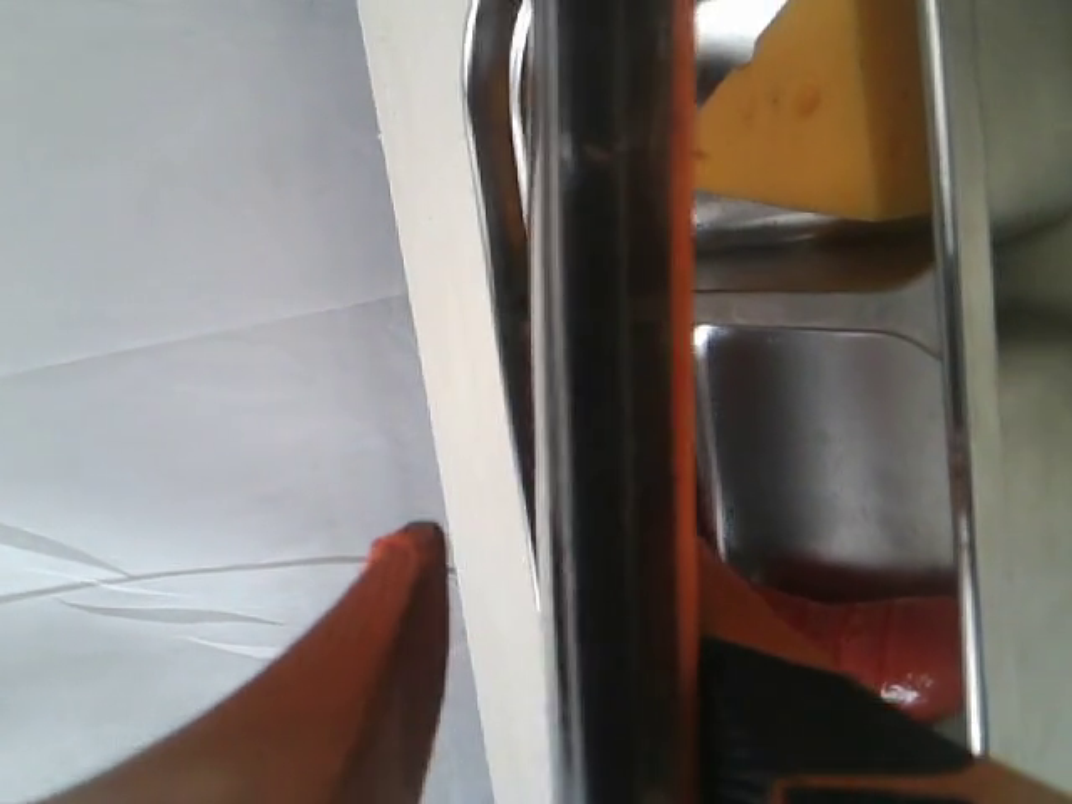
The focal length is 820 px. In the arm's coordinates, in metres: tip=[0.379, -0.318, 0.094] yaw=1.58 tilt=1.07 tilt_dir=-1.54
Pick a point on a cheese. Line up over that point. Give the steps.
Cheese: pixel (816, 126)
Spot straight below the gripper: (1011, 429)
Error right in the image ≈ -0.025 m
Error up in the image ≈ 0.058 m
Image right, in the arm's axes = (cos(yaw), sin(yaw)) = (cos(1.58), sin(1.58)) = (-0.009, 1.000)
Image up, in the arm's axes = (-sin(yaw), cos(yaw)) = (-1.000, -0.009)
Move = error right * image right + error up * image up = -0.025 * (-0.009, 1.000) + 0.058 * (-1.000, -0.009) = (-0.058, -0.026) m
New position = tip + move = (0.379, -0.318) + (-0.058, -0.026) = (0.321, -0.344) m
Distance to move = sqrt((-0.058)^2 + (-0.026)^2) = 0.064 m
Already lined up (within 0.02 m)? 0.064 >= 0.02, so no
